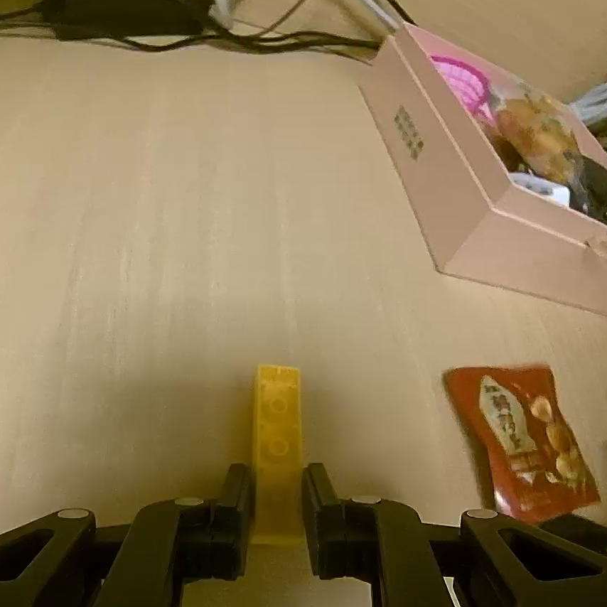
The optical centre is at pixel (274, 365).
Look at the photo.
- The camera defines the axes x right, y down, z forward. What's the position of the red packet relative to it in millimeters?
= (118, 54, 210)
